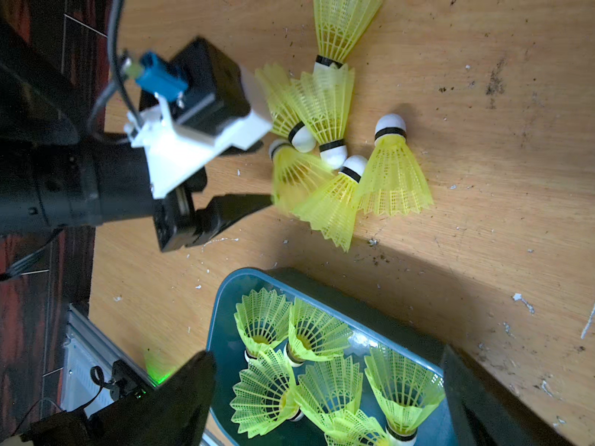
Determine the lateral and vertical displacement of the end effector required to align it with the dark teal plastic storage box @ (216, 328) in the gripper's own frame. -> 0.106 m to the left, 0.117 m down
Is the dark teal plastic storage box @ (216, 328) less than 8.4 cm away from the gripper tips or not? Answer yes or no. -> no
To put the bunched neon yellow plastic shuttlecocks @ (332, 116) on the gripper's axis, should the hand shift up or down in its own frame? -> up
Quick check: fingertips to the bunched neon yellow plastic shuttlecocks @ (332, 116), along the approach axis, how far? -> 0.185 m
